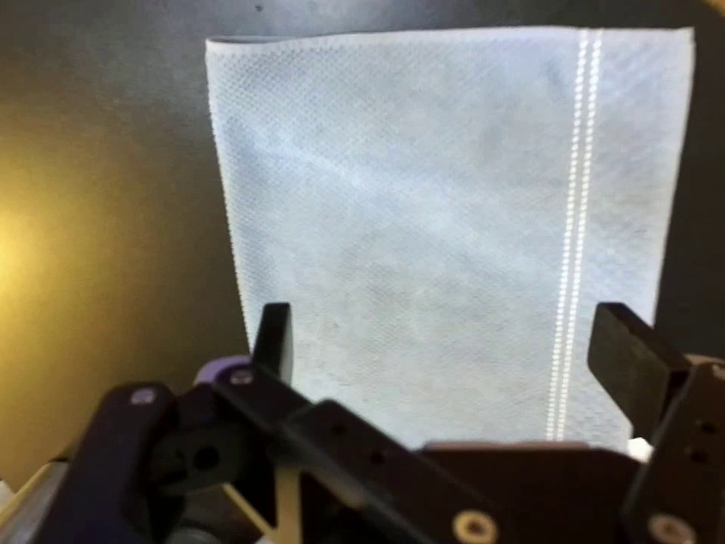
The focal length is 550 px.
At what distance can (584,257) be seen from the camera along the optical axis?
416 mm

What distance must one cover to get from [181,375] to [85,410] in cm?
17.1

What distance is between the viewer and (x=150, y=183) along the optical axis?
495mm

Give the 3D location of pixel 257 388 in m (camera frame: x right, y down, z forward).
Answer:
(-0.021, 0.024, 0.111)

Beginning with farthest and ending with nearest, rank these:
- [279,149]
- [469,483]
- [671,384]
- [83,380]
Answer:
1. [83,380]
2. [279,149]
3. [671,384]
4. [469,483]

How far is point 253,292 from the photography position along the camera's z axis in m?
0.516

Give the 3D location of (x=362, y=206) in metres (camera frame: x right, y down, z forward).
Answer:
(0.000, -0.052, 0.443)

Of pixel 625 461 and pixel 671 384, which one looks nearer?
pixel 625 461

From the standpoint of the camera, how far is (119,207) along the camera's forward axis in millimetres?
516

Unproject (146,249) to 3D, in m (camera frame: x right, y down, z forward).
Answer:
(-0.210, -0.022, 0.531)

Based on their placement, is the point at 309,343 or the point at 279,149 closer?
the point at 279,149

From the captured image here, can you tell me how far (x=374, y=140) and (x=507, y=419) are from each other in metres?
0.276

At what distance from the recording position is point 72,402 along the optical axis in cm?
67.2

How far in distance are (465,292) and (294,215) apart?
15.5cm

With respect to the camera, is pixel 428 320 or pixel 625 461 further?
pixel 428 320

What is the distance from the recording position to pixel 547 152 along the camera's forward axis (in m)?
0.391

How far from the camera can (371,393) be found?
0.528 metres

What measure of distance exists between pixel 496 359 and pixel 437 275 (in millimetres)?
92

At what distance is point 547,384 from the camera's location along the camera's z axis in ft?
1.561

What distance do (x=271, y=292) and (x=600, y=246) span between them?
0.908 feet

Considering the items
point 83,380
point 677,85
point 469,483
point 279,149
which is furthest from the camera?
point 83,380

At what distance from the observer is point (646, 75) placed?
360mm

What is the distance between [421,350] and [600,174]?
0.205 metres
